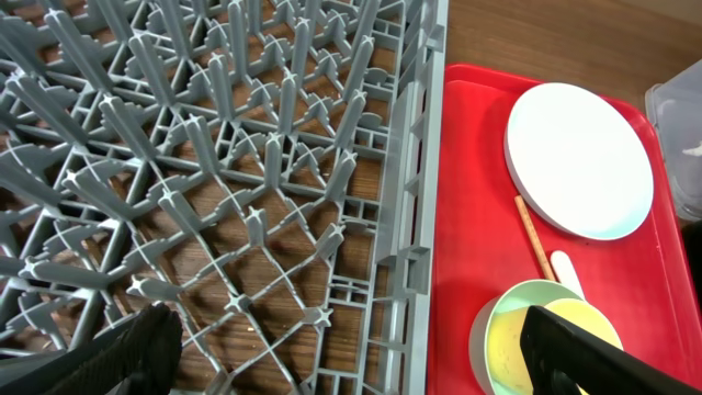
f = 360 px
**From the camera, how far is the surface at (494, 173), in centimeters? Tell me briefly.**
Depth: 37.5cm.

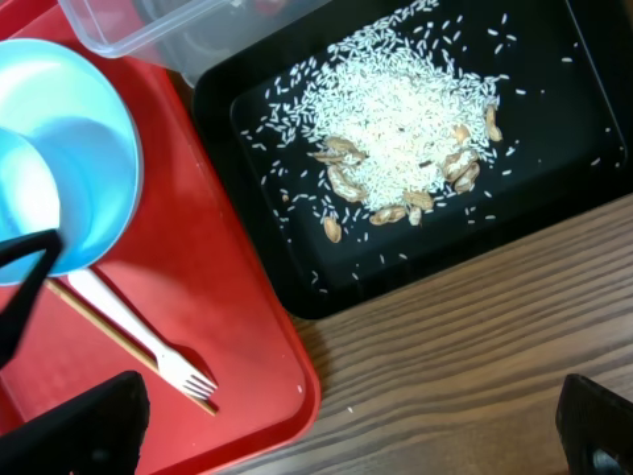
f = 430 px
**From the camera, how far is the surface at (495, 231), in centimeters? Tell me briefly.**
Depth: 29.3cm.

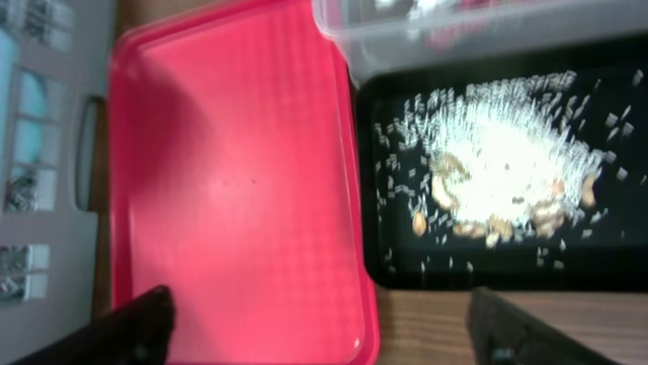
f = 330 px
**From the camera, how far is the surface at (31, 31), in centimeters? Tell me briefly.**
Depth: 35.0cm.

